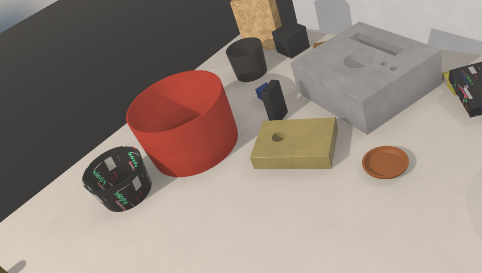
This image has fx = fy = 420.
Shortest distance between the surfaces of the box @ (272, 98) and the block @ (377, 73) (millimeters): 48
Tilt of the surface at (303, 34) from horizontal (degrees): 90
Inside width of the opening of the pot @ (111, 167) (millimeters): 100
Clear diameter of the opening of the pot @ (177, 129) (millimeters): 169
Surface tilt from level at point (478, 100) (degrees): 13
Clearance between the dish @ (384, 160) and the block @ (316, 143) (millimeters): 46
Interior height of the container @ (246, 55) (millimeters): 59
